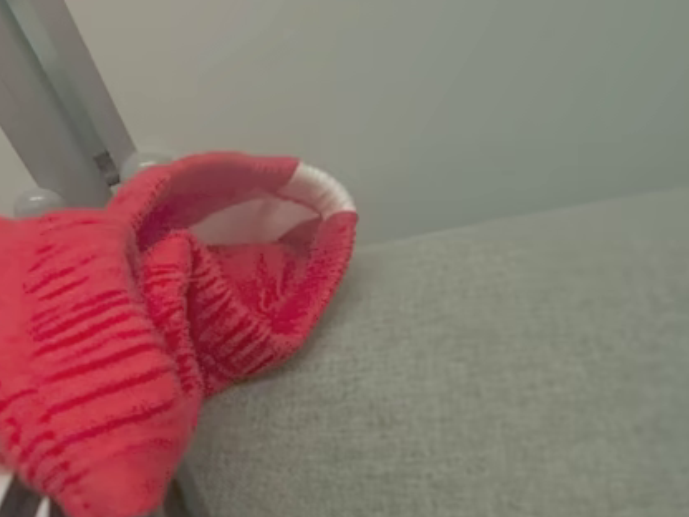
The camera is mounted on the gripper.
**Question:** Roughly how far is the point at (560, 492) from the point at (413, 430) in the actual scene? A rough figure will do.
**Answer:** 30 mm

**Question:** Is the point at (413, 430) nearer than 100 mm to the camera or not?
**Answer:** no

**Question:** Please report the distance between the lens and the point at (560, 492). A rough figure will do.
**Answer:** 155 mm

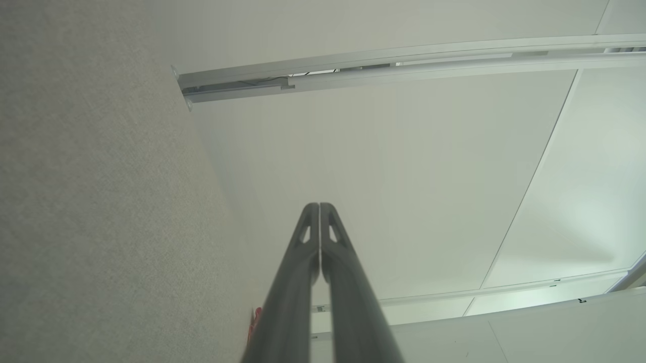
**Question:** Roughly how far is the point at (499, 299) from the point at (560, 246) in the actual scene? A rough figure will do.
**Answer:** 405 mm

**Question:** Is the point at (456, 276) nearer than 600 mm to the camera or not?
**Answer:** no

**Question:** Please report the distance between the lens and the point at (428, 318). A rough figure will do.
**Answer:** 1318 mm

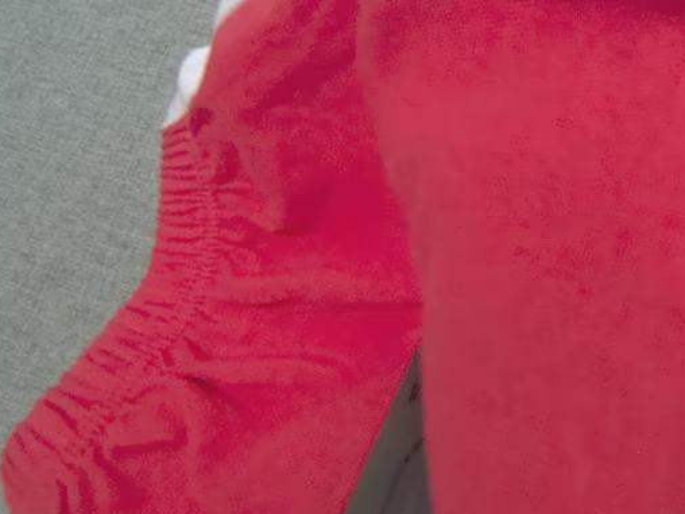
**Question:** Roughly how far is the point at (304, 243) from the point at (111, 265) in the actual scene? A rough figure will do.
**Answer:** 73 mm

**Question:** Is the point at (144, 459) nearer than 300 mm to the camera or not?
**Answer:** yes

**Question:** Please report the distance between the lens and the point at (80, 41). A rough figure will do.
**Answer:** 231 mm

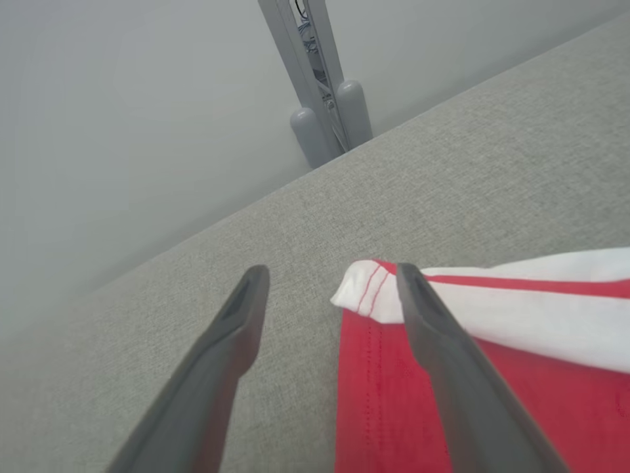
**Question:** Roughly how far is the point at (199, 171) from the point at (608, 222) in the actual scene? A rough figure will do.
**Answer:** 466 mm

**Question:** Is the point at (600, 136) nearer than 110 mm to the camera or not?
**Answer:** no

**Question:** Please report the distance between the lens and the point at (608, 222). A rough figure will do.
**Answer:** 133 mm

